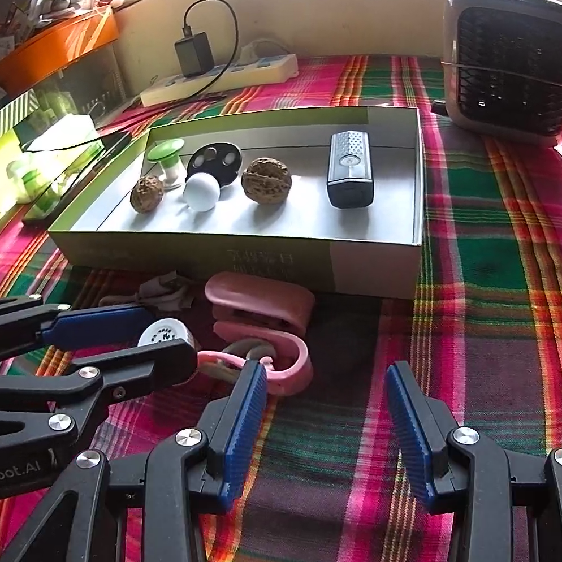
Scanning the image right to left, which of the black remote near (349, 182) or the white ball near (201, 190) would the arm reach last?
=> the white ball
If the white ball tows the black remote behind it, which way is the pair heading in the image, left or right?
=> left
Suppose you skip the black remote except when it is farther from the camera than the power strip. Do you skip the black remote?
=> yes
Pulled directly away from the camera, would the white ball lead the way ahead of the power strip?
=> no
